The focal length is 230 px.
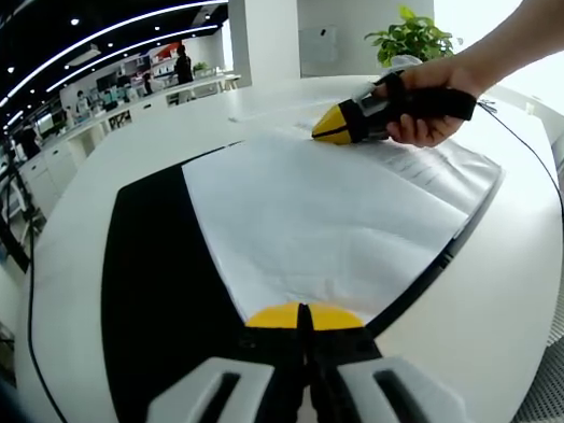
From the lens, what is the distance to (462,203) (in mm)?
159

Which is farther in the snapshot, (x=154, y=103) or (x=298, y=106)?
(x=154, y=103)

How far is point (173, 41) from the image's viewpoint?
4.497 metres

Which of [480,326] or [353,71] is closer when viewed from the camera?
[480,326]

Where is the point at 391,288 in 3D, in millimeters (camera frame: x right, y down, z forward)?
(65, 48, 120)

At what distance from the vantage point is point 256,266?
5.95 inches

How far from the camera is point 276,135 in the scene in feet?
1.078

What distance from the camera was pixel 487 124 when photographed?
0.391m

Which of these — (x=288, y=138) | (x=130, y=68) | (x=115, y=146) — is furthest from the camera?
(x=130, y=68)

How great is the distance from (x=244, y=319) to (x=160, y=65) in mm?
5225

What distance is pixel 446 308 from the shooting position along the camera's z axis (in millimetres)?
104

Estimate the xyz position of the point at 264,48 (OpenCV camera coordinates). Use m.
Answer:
(-0.268, -1.970, 2.251)

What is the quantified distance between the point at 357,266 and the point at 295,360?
0.280 ft

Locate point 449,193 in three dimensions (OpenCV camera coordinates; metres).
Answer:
(0.158, -0.016, 0.172)

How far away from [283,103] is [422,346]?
22.91 inches

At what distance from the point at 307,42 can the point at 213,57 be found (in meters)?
3.859

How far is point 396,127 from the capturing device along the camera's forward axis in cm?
22.3

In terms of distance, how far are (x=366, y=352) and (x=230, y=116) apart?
0.535 metres

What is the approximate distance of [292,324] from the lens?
0.286 feet

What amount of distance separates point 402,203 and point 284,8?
312.8 cm

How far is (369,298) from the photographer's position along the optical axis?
0.119 meters

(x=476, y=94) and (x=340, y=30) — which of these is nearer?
(x=476, y=94)

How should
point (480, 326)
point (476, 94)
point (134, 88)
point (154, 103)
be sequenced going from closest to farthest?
point (480, 326) → point (476, 94) → point (154, 103) → point (134, 88)
